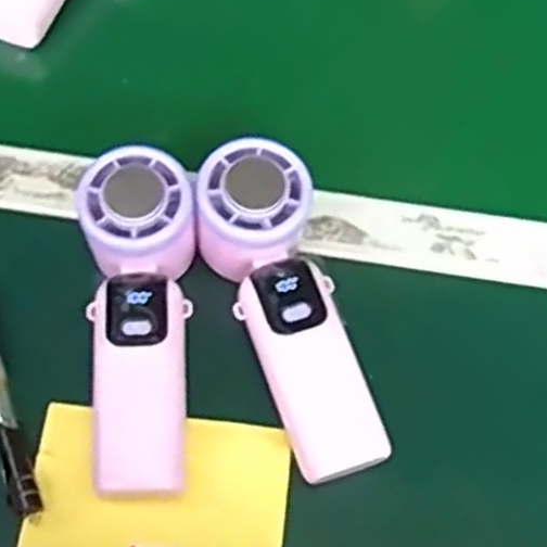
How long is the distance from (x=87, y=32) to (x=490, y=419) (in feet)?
1.19

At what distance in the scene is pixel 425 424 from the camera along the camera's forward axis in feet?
1.59

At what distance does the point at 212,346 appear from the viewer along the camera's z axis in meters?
0.41

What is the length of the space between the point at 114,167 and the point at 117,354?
0.09 metres

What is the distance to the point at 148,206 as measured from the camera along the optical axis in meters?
0.40

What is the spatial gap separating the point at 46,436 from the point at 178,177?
14.1 centimetres

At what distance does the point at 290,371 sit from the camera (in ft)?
1.33

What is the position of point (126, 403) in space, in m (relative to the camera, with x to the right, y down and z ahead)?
(-0.068, 0.060, 0.384)

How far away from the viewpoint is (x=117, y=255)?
0.41m

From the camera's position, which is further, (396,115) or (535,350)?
(396,115)

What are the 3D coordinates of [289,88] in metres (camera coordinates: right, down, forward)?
(0.015, -0.186, 0.892)

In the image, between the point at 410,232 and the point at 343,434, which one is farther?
the point at 410,232

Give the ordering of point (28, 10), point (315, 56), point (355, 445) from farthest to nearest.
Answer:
point (315, 56), point (28, 10), point (355, 445)

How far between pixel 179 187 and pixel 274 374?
3.99 inches

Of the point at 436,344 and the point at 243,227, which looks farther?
the point at 436,344

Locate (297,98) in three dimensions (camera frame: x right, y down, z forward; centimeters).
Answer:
(2.4, -17.6, 88.9)

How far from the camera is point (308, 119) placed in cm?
88.8

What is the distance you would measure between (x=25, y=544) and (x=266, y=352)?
0.474 feet

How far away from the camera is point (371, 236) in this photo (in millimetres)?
470

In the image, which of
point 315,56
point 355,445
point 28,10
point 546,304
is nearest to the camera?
point 355,445

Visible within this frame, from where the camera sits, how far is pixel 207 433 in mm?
401

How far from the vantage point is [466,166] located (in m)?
0.91

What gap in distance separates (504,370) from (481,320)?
0.100 ft
